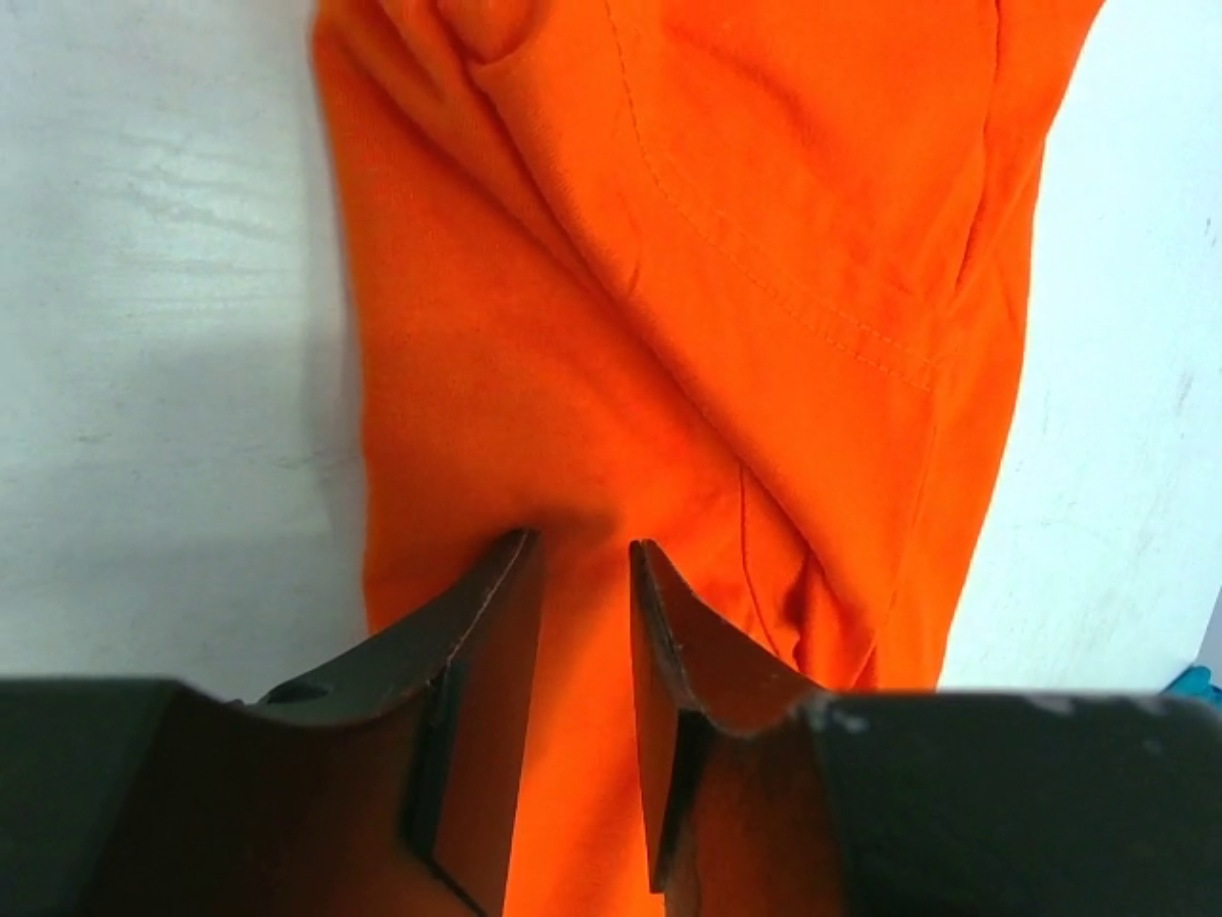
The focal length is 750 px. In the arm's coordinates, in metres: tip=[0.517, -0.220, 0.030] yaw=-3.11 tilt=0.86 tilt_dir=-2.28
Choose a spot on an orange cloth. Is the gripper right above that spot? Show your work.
Orange cloth: pixel (690, 256)
Going straight down, the gripper lands at: (575, 549)
Error right in the picture ≈ 0.019 m
Error up in the picture ≈ 0.057 m
Picture right, in the arm's axes = (cos(yaw), sin(yaw)) = (cos(-3.11), sin(-3.11)) = (-1.000, -0.032)
Picture up, in the arm's axes = (-sin(yaw), cos(yaw)) = (0.032, -1.000)
Move = error right × picture right + error up × picture up = 0.019 × (-1.000, -0.032) + 0.057 × (0.032, -1.000) = (-0.017, -0.058) m
Goal = tip + move = (0.517, -0.220) + (-0.017, -0.058) = (0.500, -0.278) m
Length of the move = √((-0.017)² + (-0.058)²) = 0.060 m
Lined up (within 0.02 m)? 0.060 ≥ 0.02, so no
